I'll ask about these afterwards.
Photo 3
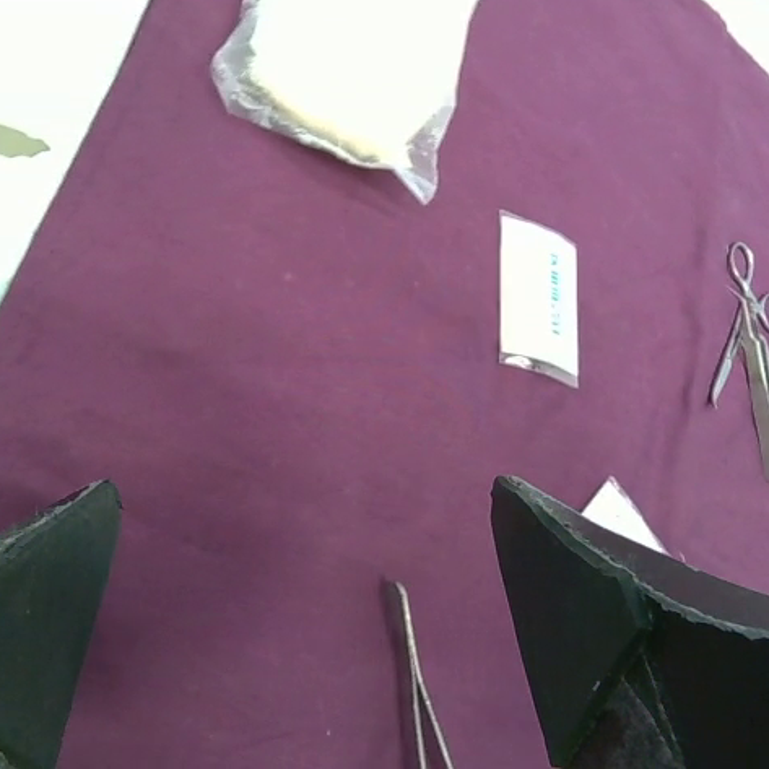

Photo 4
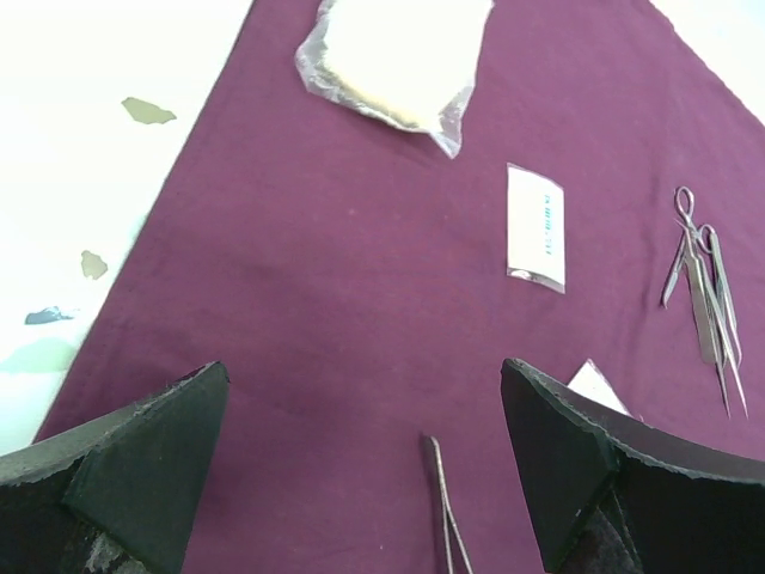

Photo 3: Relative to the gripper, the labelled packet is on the right.
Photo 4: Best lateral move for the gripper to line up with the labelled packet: right.
